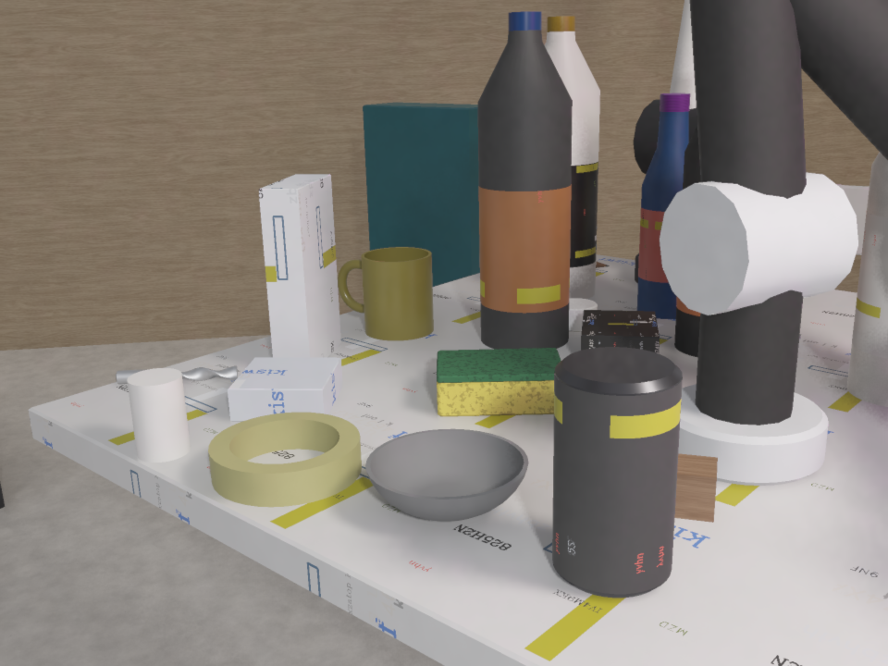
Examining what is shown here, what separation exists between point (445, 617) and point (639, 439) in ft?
0.449

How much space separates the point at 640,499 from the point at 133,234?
3.723m

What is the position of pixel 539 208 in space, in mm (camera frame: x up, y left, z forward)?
(114, -88, 845)

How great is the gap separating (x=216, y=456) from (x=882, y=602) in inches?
16.15

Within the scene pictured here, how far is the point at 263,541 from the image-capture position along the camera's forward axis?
1.895ft

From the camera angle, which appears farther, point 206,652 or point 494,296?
point 206,652

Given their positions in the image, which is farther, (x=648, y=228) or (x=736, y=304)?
(x=648, y=228)

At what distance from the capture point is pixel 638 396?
453 millimetres

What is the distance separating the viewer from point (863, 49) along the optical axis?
0.568 meters

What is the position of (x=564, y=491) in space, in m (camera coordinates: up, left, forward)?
(-0.084, -0.064, 0.487)

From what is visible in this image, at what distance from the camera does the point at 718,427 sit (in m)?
0.617

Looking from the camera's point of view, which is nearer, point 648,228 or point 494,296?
point 494,296

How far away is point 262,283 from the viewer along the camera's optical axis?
4.008 meters

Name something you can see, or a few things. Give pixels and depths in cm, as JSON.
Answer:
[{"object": "box", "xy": [301, 266], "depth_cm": 81.1}, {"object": "bowl", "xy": [447, 473], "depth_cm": 62.7}]

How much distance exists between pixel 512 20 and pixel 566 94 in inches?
3.21

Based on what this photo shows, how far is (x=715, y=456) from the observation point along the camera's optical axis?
611mm

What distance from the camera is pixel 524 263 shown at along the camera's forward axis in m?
0.859

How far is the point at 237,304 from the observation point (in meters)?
4.022
